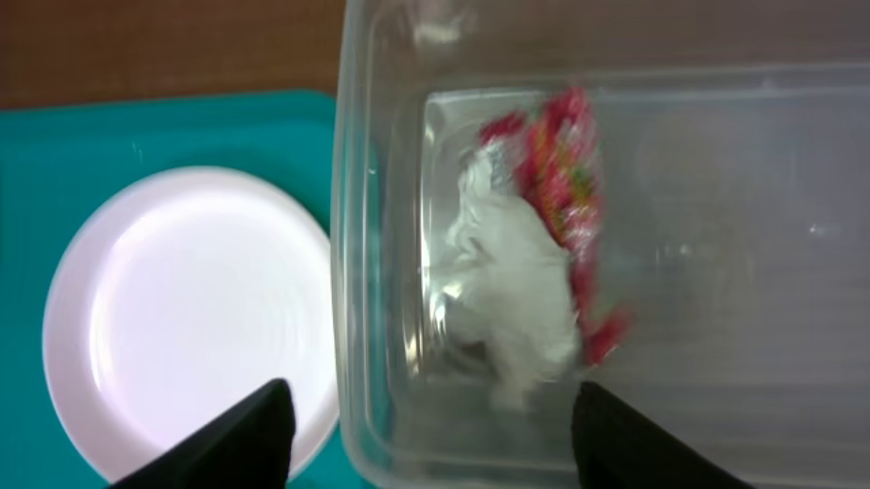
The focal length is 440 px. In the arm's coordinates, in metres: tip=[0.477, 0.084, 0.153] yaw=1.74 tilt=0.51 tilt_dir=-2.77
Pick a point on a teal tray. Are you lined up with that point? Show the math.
Teal tray: pixel (76, 150)
Spot straight below the gripper: (462, 325)
Offset right in the picture ≈ -0.253 m
Offset up in the picture ≈ 0.108 m
Picture right, in the arm's axes = (cos(yaw), sin(yaw)) = (cos(1.74), sin(1.74)) = (-0.168, 0.986)
Picture up, in the arm's axes = (-sin(yaw), cos(yaw)) = (-0.986, -0.168)
Move = offset right · picture right + offset up · picture up = -0.253 · (-0.168, 0.986) + 0.108 · (-0.986, -0.168) = (-0.064, -0.268) m
New position = tip + move = (0.477, 0.084) + (-0.064, -0.268) = (0.413, -0.184) m
Length of the move = √((-0.064)² + (-0.268)²) = 0.276 m
Lined up (within 0.02 m)? 0.276 ≥ 0.02, so no
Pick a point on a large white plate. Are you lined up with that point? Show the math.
Large white plate: pixel (188, 307)
Spot straight below the gripper: (462, 325)
Offset right in the picture ≈ -0.166 m
Offset up in the picture ≈ 0.007 m
Picture right, in the arm's axes = (cos(yaw), sin(yaw)) = (cos(1.74), sin(1.74)) = (-0.168, 0.986)
Picture up, in the arm's axes = (-sin(yaw), cos(yaw)) = (-0.986, -0.168)
Move = offset right · picture right + offset up · picture up = -0.166 · (-0.168, 0.986) + 0.007 · (-0.986, -0.168) = (0.021, -0.165) m
New position = tip + move = (0.477, 0.084) + (0.021, -0.165) = (0.498, -0.081) m
Length of the move = √(0.021² + (-0.165)²) = 0.166 m
Lined up (within 0.02 m)? 0.166 ≥ 0.02, so no
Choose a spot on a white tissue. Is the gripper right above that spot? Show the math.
White tissue: pixel (509, 266)
Spot straight below the gripper: (462, 325)
Offset right in the picture ≈ 0.024 m
Offset up in the picture ≈ 0.031 m
Picture right, in the arm's axes = (cos(yaw), sin(yaw)) = (cos(1.74), sin(1.74)) = (-0.168, 0.986)
Picture up, in the arm's axes = (-sin(yaw), cos(yaw)) = (-0.986, -0.168)
Move = offset right · picture right + offset up · picture up = 0.024 · (-0.168, 0.986) + 0.031 · (-0.986, -0.168) = (-0.035, 0.018) m
New position = tip + move = (0.477, 0.084) + (-0.035, 0.018) = (0.442, 0.102) m
Length of the move = √((-0.035)² + 0.018²) = 0.039 m
Lined up (within 0.02 m)? 0.039 ≥ 0.02, so no
